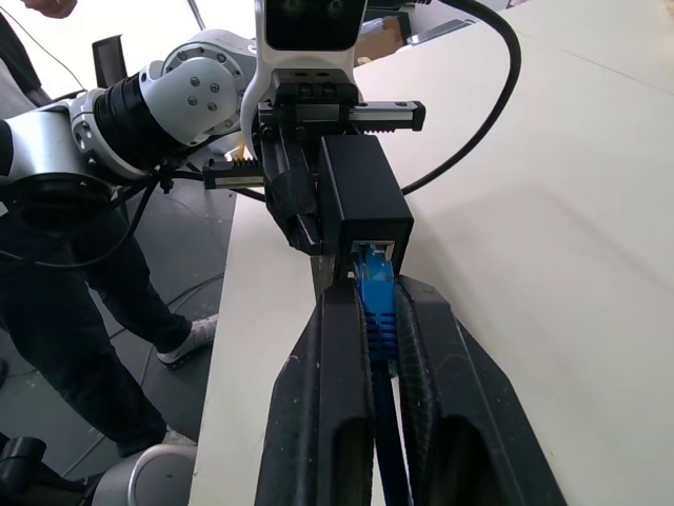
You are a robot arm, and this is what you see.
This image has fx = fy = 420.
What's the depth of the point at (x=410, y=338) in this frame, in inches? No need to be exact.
3 inches
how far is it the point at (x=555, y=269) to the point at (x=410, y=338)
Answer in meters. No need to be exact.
0.20 meters
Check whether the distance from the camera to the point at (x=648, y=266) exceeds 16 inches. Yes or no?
no
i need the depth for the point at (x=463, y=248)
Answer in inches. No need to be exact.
11 inches
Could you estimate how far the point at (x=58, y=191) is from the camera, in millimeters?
263 millimeters
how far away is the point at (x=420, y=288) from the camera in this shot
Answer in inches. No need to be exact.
3 inches
